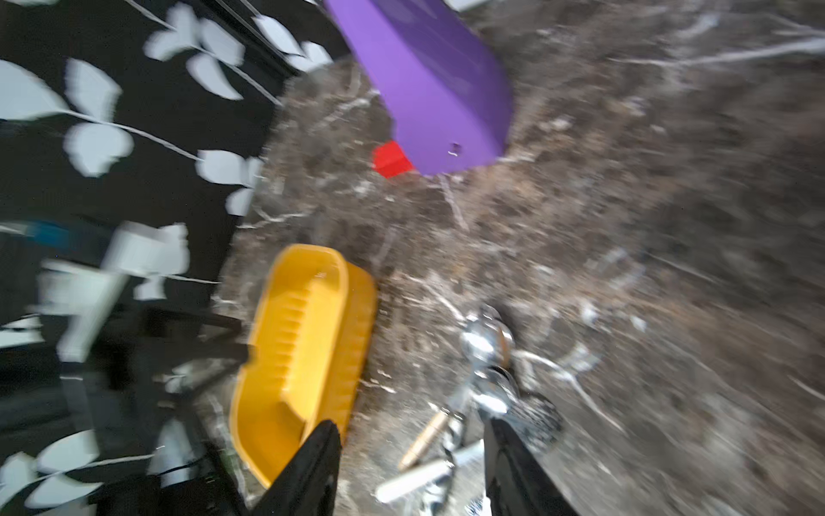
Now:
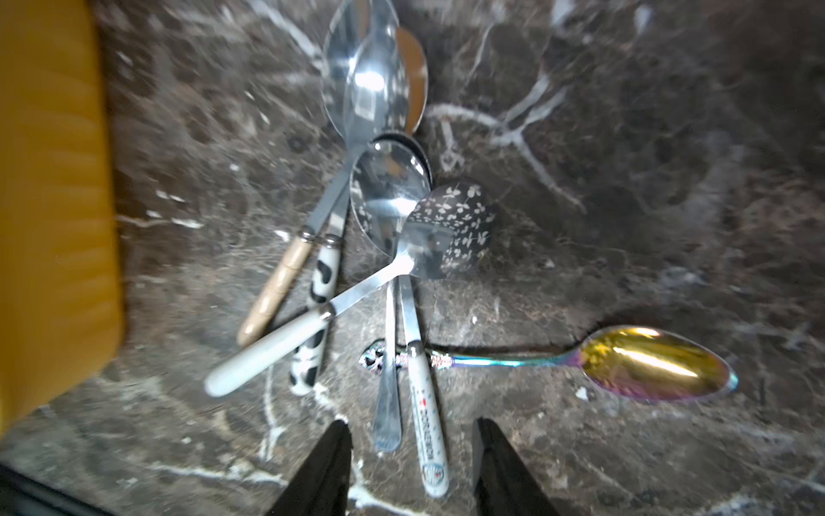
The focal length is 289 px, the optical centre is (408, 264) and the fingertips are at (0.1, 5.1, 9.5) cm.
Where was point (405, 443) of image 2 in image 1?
out of view
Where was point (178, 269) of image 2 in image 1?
[376, 413]
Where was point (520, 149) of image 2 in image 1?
[574, 384]
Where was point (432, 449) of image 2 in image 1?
out of view
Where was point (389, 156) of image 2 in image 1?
[489, 380]
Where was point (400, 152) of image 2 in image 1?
[497, 376]
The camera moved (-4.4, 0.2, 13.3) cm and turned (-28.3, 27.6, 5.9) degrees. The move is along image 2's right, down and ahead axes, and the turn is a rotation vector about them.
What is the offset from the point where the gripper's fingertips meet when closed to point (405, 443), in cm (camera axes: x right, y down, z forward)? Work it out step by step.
Same point in image 1: out of view, so can't triangulate
Depth: about 17.6 cm
Right of the camera: about -0.2 cm
Down from the camera: about 10.1 cm
Offset = (right, down, depth) - fingertips = (-0.2, 10.1, 17.6) - (0.1, 5.1, 9.5) = (-0.3, 5.0, 8.1) cm
Would closing now pinch that exact spot? no
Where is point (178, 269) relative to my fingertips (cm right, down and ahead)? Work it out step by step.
Same point in image 1: (376, 413)
Lens distortion: small
Without the rotation = (376, 413) rotated by (28.3, -27.6, -5.9) degrees = (237, 277)
Disparity in x = 237 - 178 = 59 px
Pixels from centre = 237 - 408 = -171 px
Depth = (focal length * move right - pixels from centre * move ahead) / disparity = (289 * (-4.4) - (-171) * 13.3) / 59 = (-1271.6 - (-2274.3)) / 59 = 1002.7 / 59 = 17.0 cm
Right of the camera = (x - centre x) * depth / focal length = (178 - 408) * 17.0 / 289 = -13.5 cm
Down from the camera = (y - centre y) * depth / focal length = (269 - 264) * 17.0 / 289 = 0.3 cm
Offset = (right, down, depth) - fingertips = (-13.5, 0.3, 17.0) - (0.1, 5.1, 9.5) = (-13.6, -4.8, 7.5) cm
Would closing now pinch that exact spot? no
